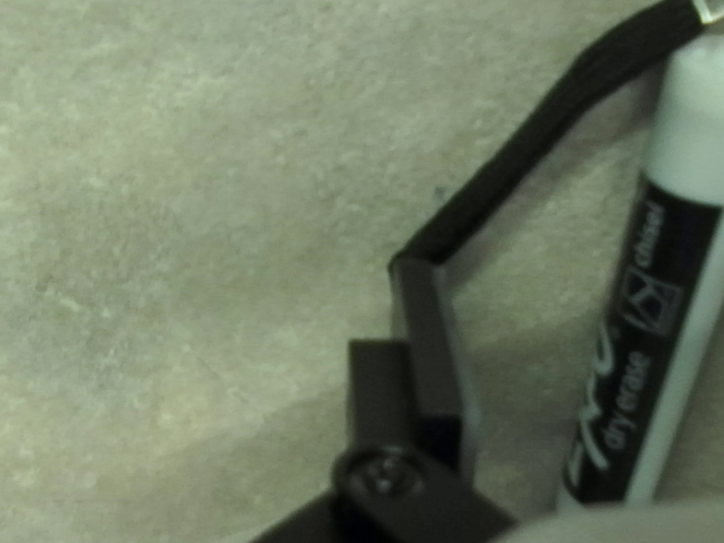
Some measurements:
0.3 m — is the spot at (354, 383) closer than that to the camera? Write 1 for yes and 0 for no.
1
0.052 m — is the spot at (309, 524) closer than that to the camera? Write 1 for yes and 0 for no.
0
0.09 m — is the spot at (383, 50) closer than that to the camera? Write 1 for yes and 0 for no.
0
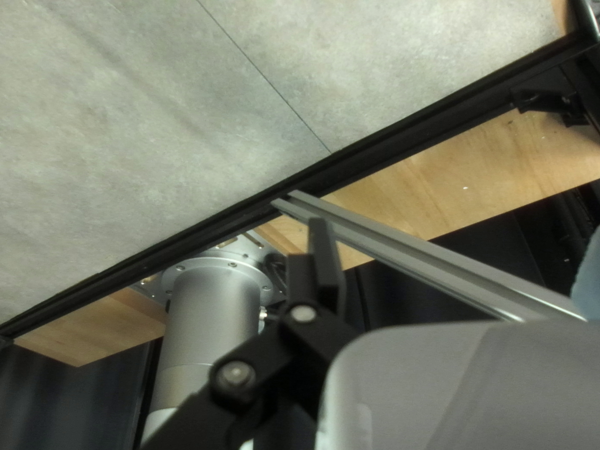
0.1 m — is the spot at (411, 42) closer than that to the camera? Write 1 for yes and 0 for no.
0
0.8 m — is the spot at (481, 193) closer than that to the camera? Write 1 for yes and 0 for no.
1
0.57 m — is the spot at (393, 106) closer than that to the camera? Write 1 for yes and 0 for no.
1
